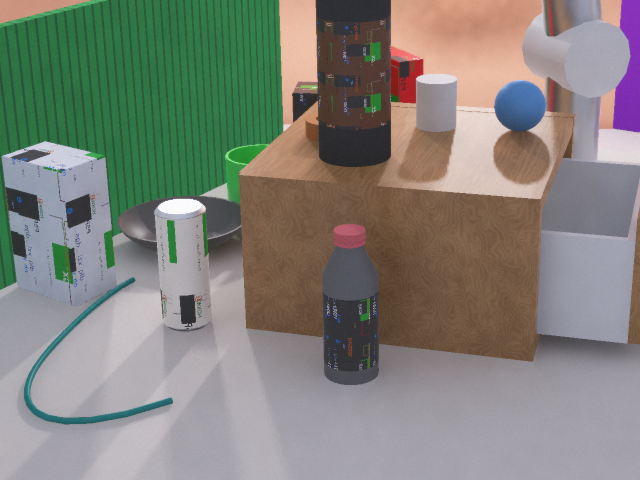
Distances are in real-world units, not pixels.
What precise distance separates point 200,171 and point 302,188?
0.813 meters

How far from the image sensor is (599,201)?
1445mm

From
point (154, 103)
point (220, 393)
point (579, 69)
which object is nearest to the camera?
point (220, 393)

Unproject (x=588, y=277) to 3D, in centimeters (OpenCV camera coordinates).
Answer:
(26.5, 3.7, 123.5)

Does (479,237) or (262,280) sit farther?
(262,280)

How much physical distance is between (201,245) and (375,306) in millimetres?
214

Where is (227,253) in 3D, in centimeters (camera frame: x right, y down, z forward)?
(-11.3, 1.7, 153.4)

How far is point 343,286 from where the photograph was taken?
1179 millimetres

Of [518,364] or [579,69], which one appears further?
[579,69]

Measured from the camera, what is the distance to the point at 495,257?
1.225m

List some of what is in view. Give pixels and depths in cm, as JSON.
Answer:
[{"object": "can", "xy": [183, 264], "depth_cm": 130.2}, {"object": "bottle", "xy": [350, 310], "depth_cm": 118.7}]

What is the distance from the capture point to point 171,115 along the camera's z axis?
6.432 feet

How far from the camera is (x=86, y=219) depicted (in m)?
1.384

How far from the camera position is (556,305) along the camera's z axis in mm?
1256

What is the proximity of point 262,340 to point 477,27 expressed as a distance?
11.083 feet

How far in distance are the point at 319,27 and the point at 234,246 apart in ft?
1.261

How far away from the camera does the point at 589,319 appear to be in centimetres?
125.1

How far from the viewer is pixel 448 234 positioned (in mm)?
1231
